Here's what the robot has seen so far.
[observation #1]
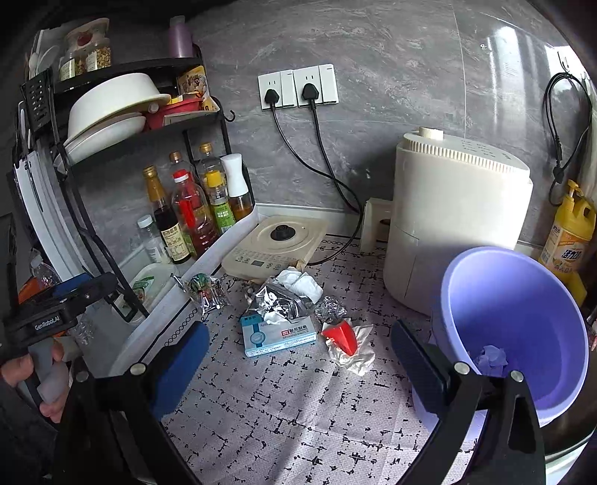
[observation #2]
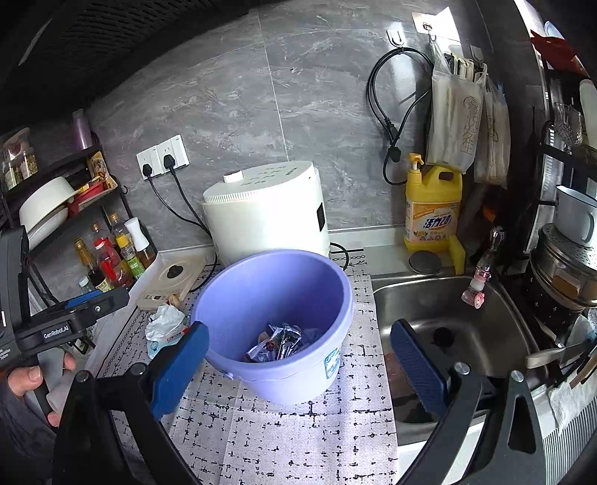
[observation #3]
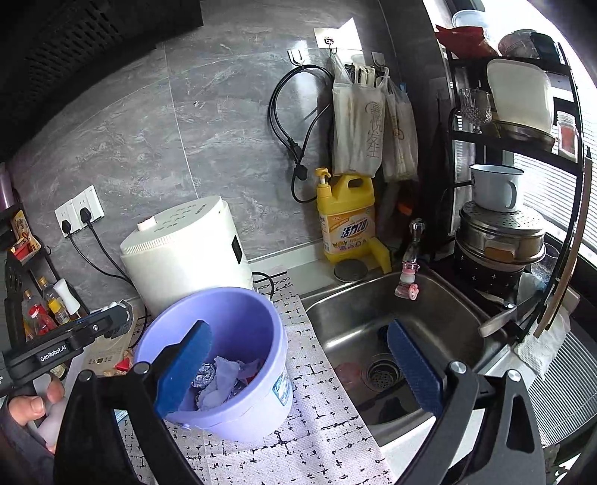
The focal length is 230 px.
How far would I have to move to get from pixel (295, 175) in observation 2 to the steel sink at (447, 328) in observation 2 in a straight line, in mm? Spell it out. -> five hundred two millimetres
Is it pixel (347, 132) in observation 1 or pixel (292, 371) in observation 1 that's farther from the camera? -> pixel (347, 132) in observation 1
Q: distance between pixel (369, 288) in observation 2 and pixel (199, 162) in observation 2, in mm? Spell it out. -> five hundred sixteen millimetres
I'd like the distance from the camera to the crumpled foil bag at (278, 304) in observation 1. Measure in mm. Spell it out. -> three hundred eight millimetres
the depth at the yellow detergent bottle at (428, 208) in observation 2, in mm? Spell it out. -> four hundred forty-seven millimetres
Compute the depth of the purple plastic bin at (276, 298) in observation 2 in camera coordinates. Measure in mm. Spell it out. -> three hundred sixty-nine millimetres
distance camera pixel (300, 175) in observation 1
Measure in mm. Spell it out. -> five hundred twenty-one millimetres
